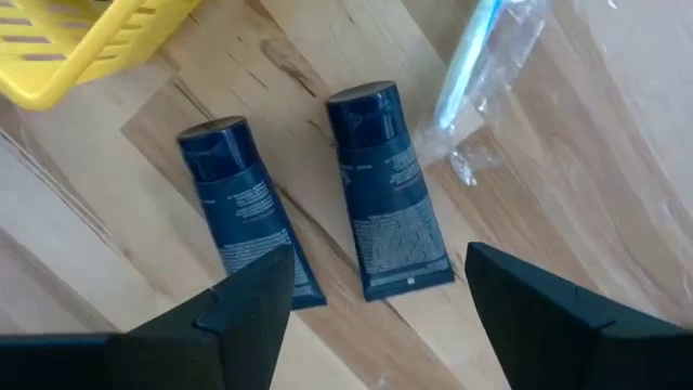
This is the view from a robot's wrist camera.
### If someone meant to list the crinkled plastic wrapper and the cap at x=364, y=108 from left to right but mistakenly went right to left, which would they name first, the crinkled plastic wrapper or the cap at x=364, y=108? Format: JSON
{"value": "the crinkled plastic wrapper"}

### A robot computes the horizontal offset from the crinkled plastic wrapper to the cap at x=364, y=108 in image pixels, with x increasing rightward. Is that offset positive or negative? Format: JSON
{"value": "negative"}

